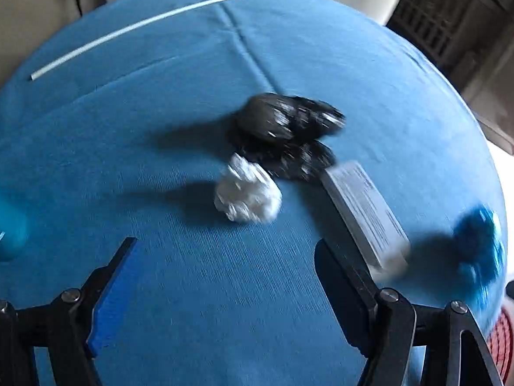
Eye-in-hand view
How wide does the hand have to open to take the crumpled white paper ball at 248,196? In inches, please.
2.3 inches
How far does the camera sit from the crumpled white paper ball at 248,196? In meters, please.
0.212 meters
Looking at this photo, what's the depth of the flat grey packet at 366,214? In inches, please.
8.8 inches
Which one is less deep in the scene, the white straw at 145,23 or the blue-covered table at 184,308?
The blue-covered table
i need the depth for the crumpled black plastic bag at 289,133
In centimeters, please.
24.3 centimeters
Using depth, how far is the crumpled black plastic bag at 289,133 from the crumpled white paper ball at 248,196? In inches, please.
3.0 inches
